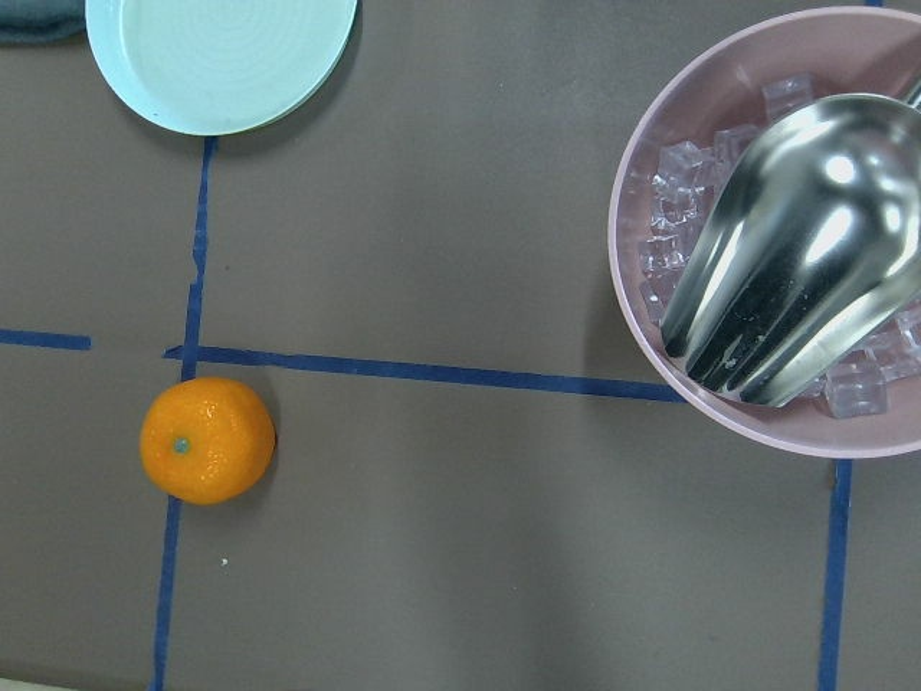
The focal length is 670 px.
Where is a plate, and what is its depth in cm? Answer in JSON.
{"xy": [196, 65], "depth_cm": 44.2}
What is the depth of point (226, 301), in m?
0.435
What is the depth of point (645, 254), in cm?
35.5
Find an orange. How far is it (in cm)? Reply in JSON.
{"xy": [206, 431], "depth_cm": 37.7}
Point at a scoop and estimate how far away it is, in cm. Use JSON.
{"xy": [808, 255], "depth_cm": 30.8}
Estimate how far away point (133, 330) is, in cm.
44.4
